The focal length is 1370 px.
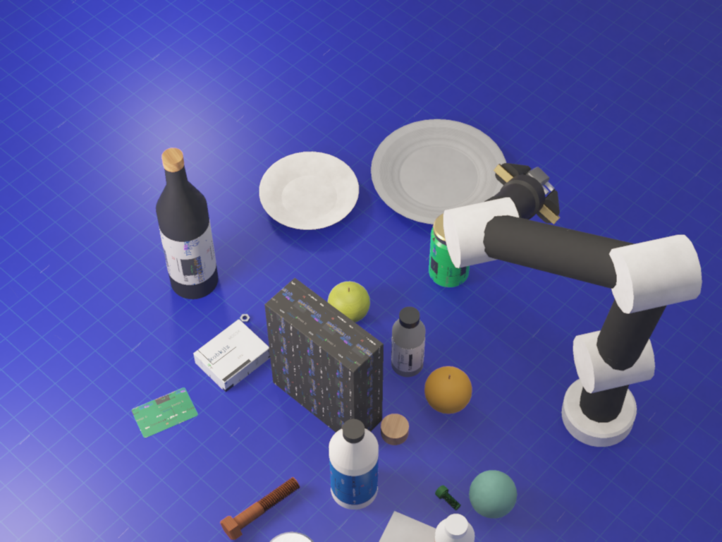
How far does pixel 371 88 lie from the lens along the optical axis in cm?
240.2

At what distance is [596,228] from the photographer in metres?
2.22

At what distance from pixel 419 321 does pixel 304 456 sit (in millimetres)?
257

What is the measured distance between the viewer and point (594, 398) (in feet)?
6.33

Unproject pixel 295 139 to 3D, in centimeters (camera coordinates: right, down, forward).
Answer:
(-11.3, -22.5, 233.4)

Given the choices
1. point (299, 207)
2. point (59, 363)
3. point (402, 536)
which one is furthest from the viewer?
point (299, 207)

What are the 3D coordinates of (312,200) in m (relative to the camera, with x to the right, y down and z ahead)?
(-0.080, -0.116, 2.251)

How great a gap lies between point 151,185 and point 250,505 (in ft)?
2.01

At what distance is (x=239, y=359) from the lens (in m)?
2.04

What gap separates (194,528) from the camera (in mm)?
1915

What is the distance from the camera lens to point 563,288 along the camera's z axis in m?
2.15

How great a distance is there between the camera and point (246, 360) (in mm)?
2042

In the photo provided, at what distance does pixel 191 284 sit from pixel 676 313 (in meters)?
0.75

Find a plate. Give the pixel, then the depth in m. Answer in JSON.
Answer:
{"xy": [309, 190], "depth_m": 2.263}

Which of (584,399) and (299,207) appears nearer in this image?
(584,399)

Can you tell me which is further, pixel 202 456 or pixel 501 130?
pixel 501 130

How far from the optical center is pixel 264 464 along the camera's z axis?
1.97 metres

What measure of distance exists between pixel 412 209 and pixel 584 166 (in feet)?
1.02

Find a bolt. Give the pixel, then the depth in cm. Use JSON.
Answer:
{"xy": [257, 509], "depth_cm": 190.5}
